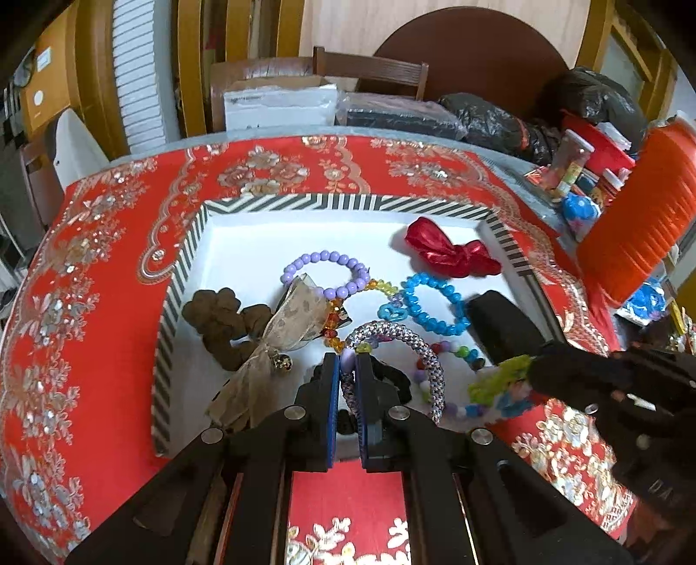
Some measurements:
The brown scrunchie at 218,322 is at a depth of 17.3 centimeters.
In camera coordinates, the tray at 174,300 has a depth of 16.9 centimeters.
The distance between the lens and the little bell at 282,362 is 17.3 centimeters.
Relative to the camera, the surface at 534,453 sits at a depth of 15.6 centimeters.
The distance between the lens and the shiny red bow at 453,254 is 24.2 centimeters.
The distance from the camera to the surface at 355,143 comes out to 42.0 centimeters.
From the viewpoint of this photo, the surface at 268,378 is 15.4 centimeters away.
